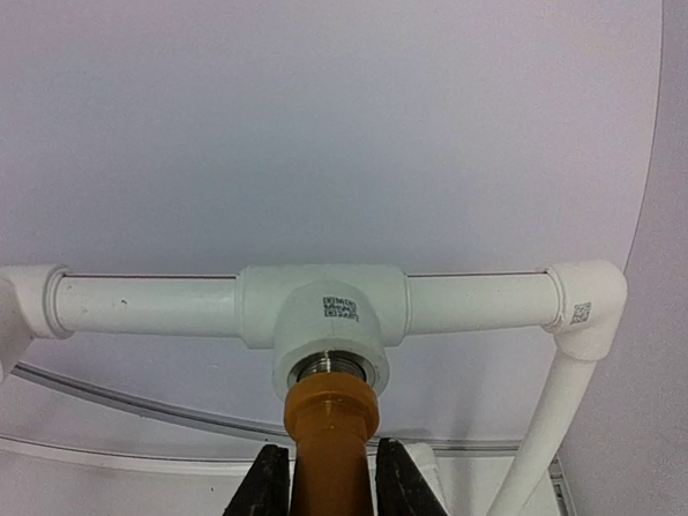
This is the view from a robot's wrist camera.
**Question:** quick q: the spot at <110, 19> under 200 millimeters from the cam?
**Answer:** No.

**Question:** Find the distance between the spot at <496, 49> and the camera.
**Answer:** 344 millimeters.

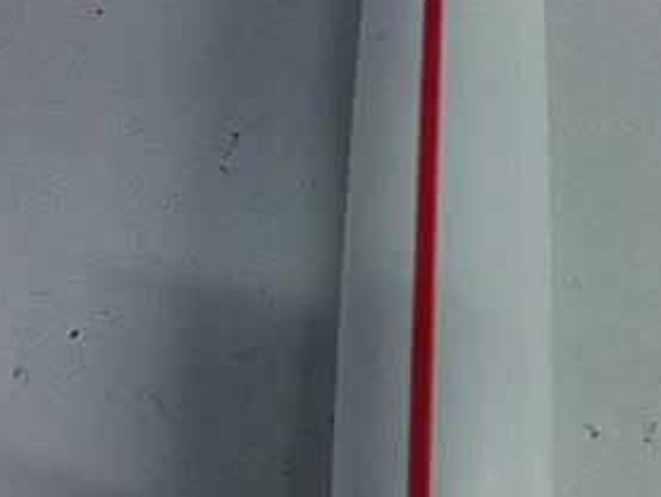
**Question:** quick q: the spot at <263, 194> under 50 millimeters from the cam?
**Answer:** No.

**Question:** Find the distance between the spot at <25, 240> and the camera.
**Answer:** 137 millimeters.

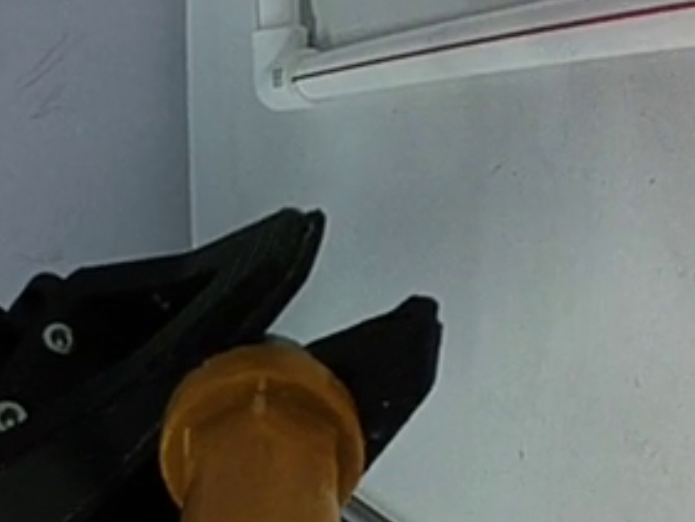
**Question:** quick q: the spot at <523, 350> under 200 millimeters from the cam?
**Answer:** No.

**Question:** Find the distance between the spot at <602, 275> and the camera.
**Answer:** 337 millimeters.

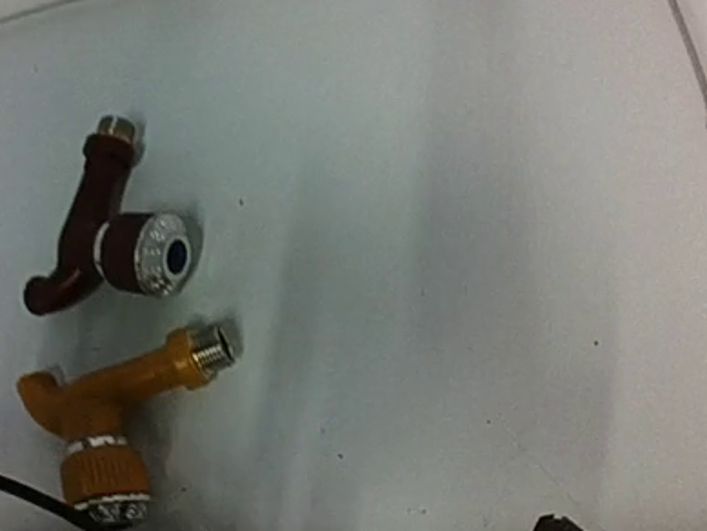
**Question:** quick q: the spot at <253, 339> under 100 millimeters from the cam?
**Answer:** No.

**Question:** Find the distance between the spot at <633, 266> and the camera.
**Answer:** 269 millimeters.

